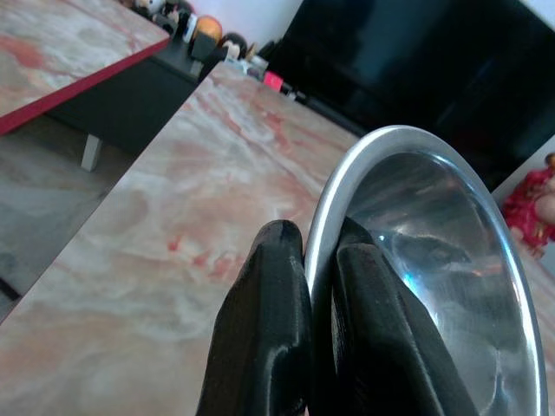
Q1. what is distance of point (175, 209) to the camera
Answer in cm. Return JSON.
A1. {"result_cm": 30.8}

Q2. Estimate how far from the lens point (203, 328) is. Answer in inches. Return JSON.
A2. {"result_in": 9.1}

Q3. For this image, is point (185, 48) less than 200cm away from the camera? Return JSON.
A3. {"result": true}

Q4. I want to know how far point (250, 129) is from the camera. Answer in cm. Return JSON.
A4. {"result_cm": 53.2}

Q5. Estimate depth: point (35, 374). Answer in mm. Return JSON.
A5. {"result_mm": 168}

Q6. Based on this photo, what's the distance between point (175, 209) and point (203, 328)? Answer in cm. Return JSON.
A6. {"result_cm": 11.6}

